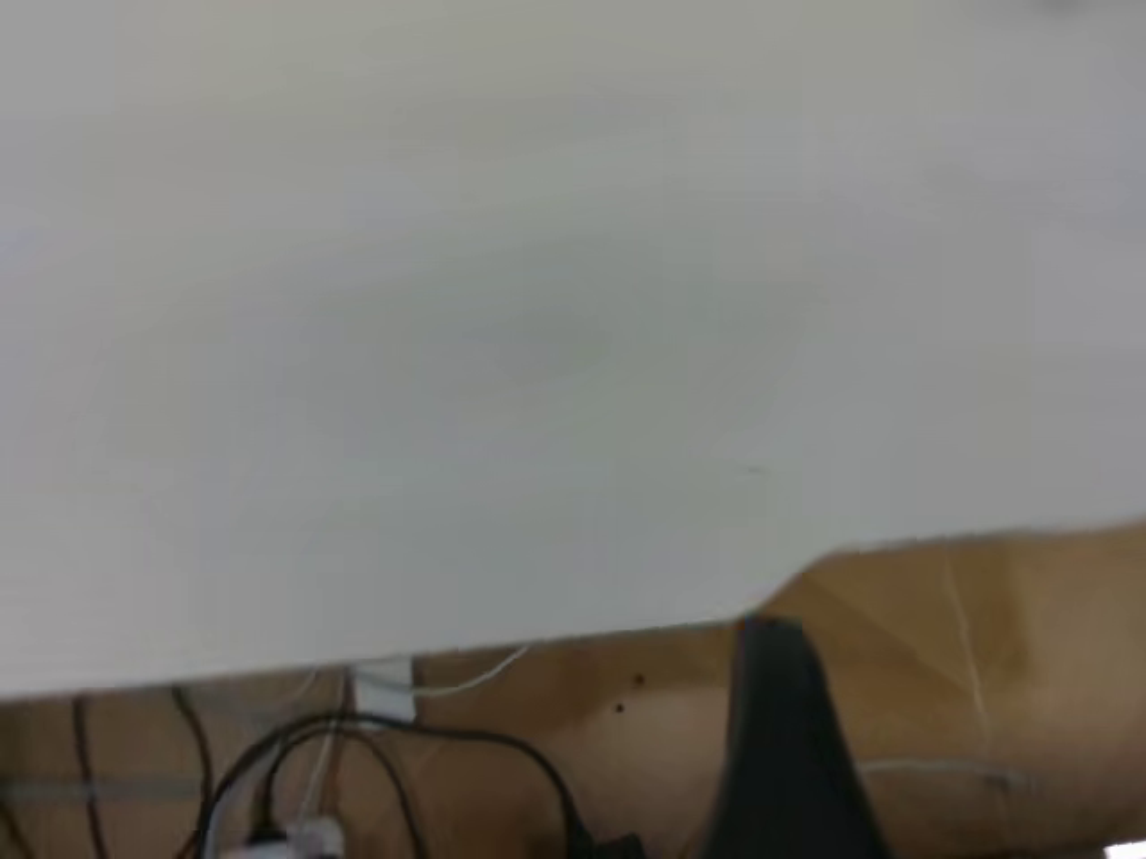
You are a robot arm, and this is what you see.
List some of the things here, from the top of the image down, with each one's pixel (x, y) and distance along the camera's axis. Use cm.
- white cable: [273, 709]; 132.0 cm
- black cable: [79, 718]; 131.5 cm
- black cable: [197, 732]; 131.6 cm
- white cable: [951, 766]; 125.7 cm
- white cable: [310, 802]; 129.3 cm
- black cable: [265, 820]; 129.1 cm

